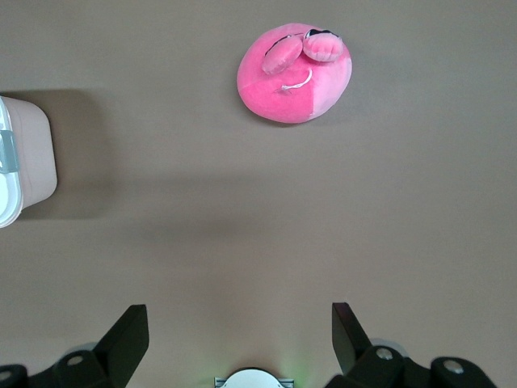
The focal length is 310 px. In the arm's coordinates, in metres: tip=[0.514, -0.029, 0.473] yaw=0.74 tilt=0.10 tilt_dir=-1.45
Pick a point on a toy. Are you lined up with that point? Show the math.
Toy: pixel (295, 70)
Going straight down, the gripper lands at: (266, 179)
Offset right in the picture ~ 0.048 m
Offset up in the picture ~ 0.178 m
Picture right, in the arm's axes = (cos(yaw), sin(yaw)) = (cos(0.74), sin(0.74)) = (0.738, 0.674)
Picture up, in the arm's axes = (-sin(yaw), cos(yaw)) = (-0.674, 0.738)
Move = offset right * picture right + offset up * picture up = 0.048 * (0.738, 0.674) + 0.178 * (-0.674, 0.738) = (-0.085, 0.164) m
New position = tip + move = (0.514, -0.029) + (-0.085, 0.164) = (0.429, 0.135) m
Length of the move = sqrt((-0.085)**2 + 0.164**2) = 0.185 m
Lined up (within 0.02 m)? 0.185 >= 0.02, so no
